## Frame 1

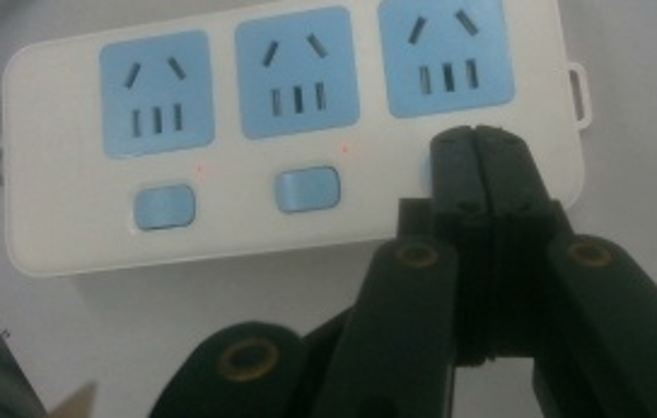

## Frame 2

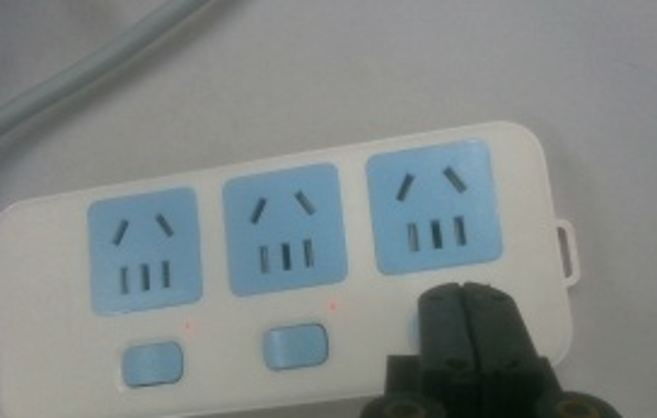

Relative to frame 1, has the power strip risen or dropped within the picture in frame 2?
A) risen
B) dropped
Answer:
B
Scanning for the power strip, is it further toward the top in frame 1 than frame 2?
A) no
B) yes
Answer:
B
